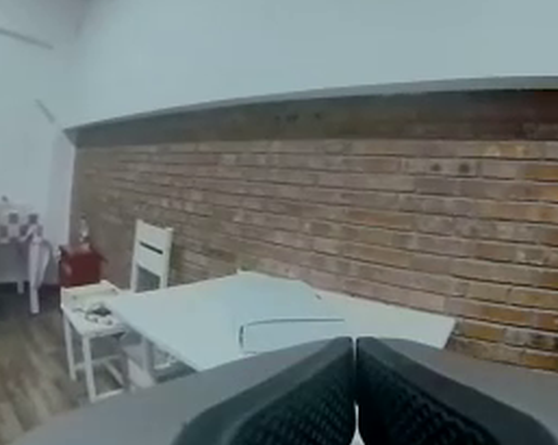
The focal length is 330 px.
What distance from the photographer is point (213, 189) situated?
1505 millimetres

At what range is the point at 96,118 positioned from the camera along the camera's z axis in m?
2.076

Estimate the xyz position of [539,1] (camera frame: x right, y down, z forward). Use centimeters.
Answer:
(64.2, -56.3, 54.2)

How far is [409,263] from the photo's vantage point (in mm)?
944

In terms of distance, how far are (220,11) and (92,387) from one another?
1850 mm

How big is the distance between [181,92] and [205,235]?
26.17 inches

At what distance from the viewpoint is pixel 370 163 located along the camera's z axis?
1.019 meters

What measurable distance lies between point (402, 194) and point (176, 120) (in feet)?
4.210

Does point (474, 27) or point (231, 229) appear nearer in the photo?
point (474, 27)

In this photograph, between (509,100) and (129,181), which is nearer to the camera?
(509,100)

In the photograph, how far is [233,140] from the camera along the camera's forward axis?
142.7 centimetres

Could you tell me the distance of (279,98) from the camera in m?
1.150

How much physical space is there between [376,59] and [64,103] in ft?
9.352

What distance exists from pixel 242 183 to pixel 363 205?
568 millimetres

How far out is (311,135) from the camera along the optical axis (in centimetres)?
116.5

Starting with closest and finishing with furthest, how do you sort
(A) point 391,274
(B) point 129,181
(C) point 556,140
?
(C) point 556,140 < (A) point 391,274 < (B) point 129,181

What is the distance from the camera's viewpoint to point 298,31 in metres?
1.026

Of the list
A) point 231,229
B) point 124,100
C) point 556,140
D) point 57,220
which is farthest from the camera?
point 57,220

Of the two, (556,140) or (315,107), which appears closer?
(556,140)

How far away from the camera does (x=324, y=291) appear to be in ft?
3.708

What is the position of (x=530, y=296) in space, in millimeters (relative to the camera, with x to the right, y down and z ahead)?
(665, 224, 717)

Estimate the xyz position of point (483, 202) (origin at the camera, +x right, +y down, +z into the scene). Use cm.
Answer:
(56.5, -4.4, 79.5)

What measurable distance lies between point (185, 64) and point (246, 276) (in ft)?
3.291
